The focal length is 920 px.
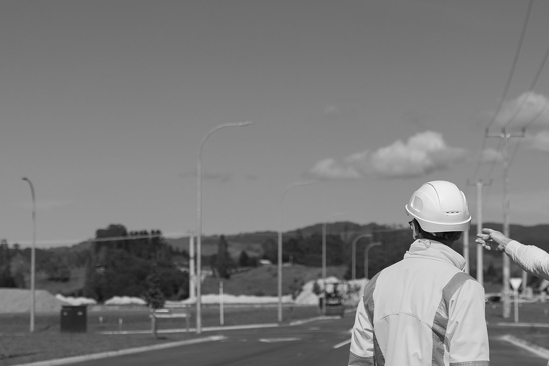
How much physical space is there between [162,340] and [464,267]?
2944cm

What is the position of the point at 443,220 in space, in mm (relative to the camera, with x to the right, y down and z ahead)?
(769, 172, 4163)

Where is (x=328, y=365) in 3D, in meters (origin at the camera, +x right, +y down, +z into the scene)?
(1.22, 4.10, 20.55)

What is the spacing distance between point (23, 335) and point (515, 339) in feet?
65.1

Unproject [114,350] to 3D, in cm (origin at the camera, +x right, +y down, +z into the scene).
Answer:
(-458, 480, 2647)

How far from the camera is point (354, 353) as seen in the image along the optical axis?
421cm

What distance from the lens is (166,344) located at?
3077 cm

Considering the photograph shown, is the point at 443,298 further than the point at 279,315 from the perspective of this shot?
No

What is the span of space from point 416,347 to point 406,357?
6 cm

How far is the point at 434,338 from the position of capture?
387 centimetres

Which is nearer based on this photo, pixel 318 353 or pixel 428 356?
pixel 428 356

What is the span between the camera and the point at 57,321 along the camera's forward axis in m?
68.0

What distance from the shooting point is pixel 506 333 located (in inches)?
1467

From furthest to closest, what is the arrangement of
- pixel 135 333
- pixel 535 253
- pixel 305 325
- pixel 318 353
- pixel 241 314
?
1. pixel 241 314
2. pixel 305 325
3. pixel 135 333
4. pixel 318 353
5. pixel 535 253

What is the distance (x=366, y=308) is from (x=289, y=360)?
61.1 feet

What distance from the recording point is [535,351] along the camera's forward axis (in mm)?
25836

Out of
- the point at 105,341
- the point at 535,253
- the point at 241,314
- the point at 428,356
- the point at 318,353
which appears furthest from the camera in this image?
the point at 241,314

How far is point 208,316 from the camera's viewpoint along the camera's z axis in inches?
2644

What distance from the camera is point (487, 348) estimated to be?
3.92 metres

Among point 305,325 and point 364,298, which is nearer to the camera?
point 364,298

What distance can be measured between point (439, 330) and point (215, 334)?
38257 mm

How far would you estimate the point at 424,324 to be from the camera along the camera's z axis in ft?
12.7

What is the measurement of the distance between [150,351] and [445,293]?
80.6 ft
